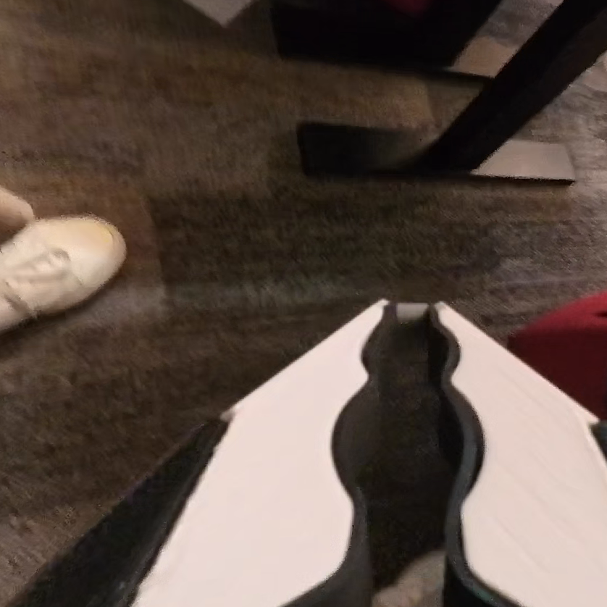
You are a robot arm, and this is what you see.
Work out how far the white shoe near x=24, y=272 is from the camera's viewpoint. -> approx. 76.3 cm
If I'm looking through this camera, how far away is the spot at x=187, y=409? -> approx. 80.1 cm
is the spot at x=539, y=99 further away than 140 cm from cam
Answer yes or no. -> no
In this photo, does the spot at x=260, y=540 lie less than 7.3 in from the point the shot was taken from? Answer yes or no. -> yes
